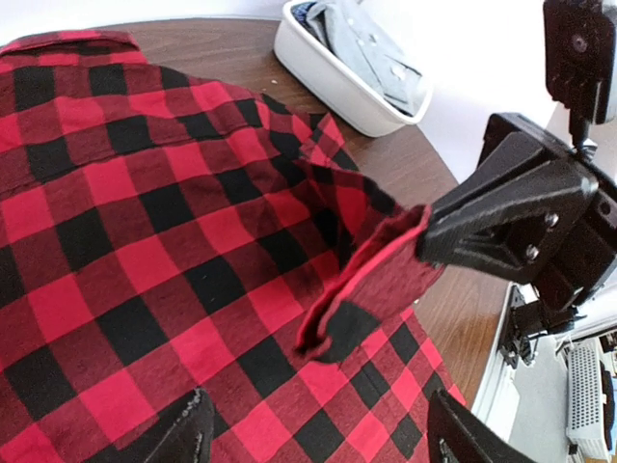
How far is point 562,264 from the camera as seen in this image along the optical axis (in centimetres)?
13.2

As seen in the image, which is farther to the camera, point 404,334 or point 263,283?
point 404,334

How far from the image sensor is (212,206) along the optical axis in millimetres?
281

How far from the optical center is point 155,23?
336 millimetres

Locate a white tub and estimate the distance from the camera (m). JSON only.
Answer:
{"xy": [318, 77], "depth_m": 0.421}

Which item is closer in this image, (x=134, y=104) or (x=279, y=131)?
(x=134, y=104)

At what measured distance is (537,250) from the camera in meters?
0.128

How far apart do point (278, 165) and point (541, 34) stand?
0.601m

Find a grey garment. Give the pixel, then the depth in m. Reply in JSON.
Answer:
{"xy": [371, 48], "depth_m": 0.462}

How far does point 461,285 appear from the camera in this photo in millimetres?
485

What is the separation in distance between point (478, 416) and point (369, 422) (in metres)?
0.226

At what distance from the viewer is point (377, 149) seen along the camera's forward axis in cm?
49.8

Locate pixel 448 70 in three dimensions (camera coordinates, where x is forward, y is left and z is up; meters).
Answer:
(0.603, -0.289, 0.372)

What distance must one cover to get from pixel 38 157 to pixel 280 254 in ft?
0.776

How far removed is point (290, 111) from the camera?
15.72 inches

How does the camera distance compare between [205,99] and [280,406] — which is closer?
[280,406]

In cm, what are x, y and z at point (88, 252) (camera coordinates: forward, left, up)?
(20.0, 17.0, -0.8)

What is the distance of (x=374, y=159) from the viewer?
0.479 meters

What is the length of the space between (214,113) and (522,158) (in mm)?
308
